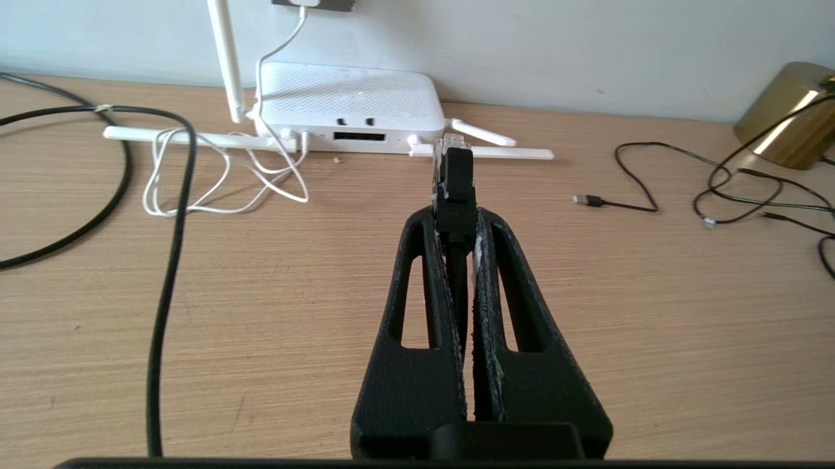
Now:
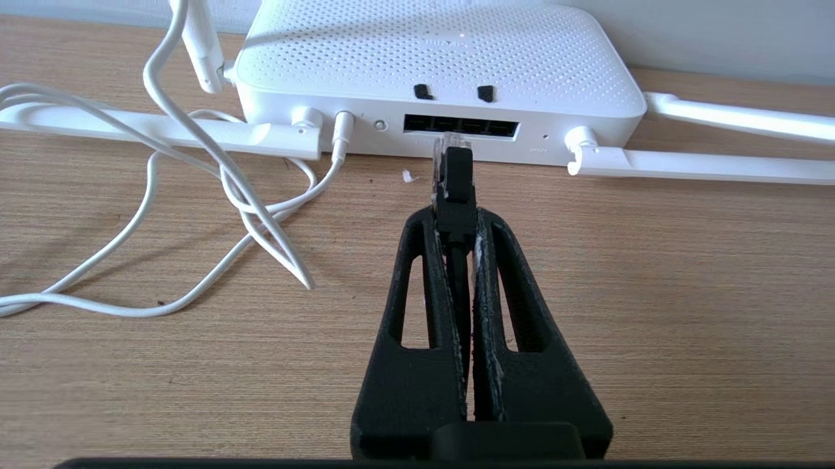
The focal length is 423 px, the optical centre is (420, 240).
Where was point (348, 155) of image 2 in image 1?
[309, 151]
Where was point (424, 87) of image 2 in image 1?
[342, 119]
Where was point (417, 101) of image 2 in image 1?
[339, 126]
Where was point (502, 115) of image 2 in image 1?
[378, 131]
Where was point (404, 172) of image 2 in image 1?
[335, 158]
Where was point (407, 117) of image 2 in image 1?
[335, 133]
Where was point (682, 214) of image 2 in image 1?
hidden
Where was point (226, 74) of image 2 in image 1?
[247, 114]
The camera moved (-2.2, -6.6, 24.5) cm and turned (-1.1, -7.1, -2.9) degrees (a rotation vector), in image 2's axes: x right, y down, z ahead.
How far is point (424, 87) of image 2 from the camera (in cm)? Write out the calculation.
Match in image 1: (342, 119)
Lens distortion: small
Without the rotation = (342, 119) rotated by (1.1, 7.1, 2.9) degrees = (401, 109)
Disparity in x = 401 − 424 = -23 px
Pixels from centre = 401 − 420 = -19 px
Depth = (focal length × move right − pixels from centre × move ahead) / disparity = (423 × (-2.2) − (-19) × 24.5) / (-23) = (-930.6 − (-465.5)) / (-23) = -465.1 / (-23) = 20.2 cm
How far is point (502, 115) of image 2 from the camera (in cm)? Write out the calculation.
Match in image 1: (378, 131)
Lens distortion: small
Without the rotation = (378, 131) rotated by (1.1, 7.1, 2.9) degrees = (436, 122)
Disparity in x = 436 − 502 = -66 px
Pixels from centre = 436 − 420 = 16 px
Depth = (focal length × move right − pixels from centre × move ahead) / disparity = (423 × (-2.2) − 16 × 24.5) / (-66) = (-930.6 − 392) / (-66) = -1322.6 / (-66) = 20.0 cm
